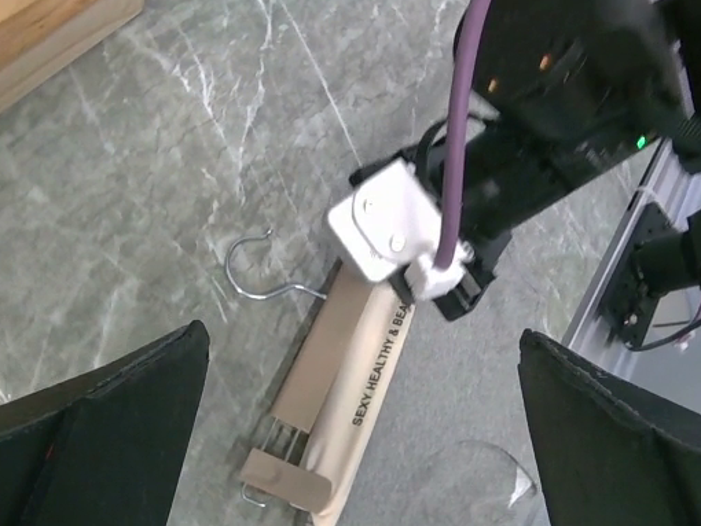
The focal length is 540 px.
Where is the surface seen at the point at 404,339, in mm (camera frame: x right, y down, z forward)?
(41, 58, 402)

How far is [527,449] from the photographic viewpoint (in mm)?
463

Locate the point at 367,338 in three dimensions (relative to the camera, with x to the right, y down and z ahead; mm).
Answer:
(13, 55, 388)

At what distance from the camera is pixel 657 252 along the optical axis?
57.3 cm

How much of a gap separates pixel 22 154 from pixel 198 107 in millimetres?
118

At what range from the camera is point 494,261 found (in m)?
0.300

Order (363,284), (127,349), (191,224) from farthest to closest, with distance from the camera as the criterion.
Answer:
(363,284), (191,224), (127,349)

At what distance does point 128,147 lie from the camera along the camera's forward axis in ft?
1.204

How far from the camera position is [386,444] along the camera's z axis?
399 millimetres

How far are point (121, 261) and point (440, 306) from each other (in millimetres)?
202

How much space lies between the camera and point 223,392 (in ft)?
1.164

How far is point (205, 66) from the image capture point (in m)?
0.410

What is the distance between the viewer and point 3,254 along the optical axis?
0.317m

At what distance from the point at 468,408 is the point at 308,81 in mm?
303

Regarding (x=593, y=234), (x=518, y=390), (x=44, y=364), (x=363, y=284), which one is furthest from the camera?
(x=593, y=234)

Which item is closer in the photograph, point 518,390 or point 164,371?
point 164,371

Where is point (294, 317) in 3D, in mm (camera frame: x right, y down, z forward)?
(-40, 40, 393)

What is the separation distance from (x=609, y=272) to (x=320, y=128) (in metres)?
0.360

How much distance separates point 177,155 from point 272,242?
8.8cm

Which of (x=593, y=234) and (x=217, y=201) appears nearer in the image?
(x=217, y=201)

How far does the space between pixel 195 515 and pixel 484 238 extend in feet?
0.789

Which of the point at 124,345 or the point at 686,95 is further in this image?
the point at 124,345

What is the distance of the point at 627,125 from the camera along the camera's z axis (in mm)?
239
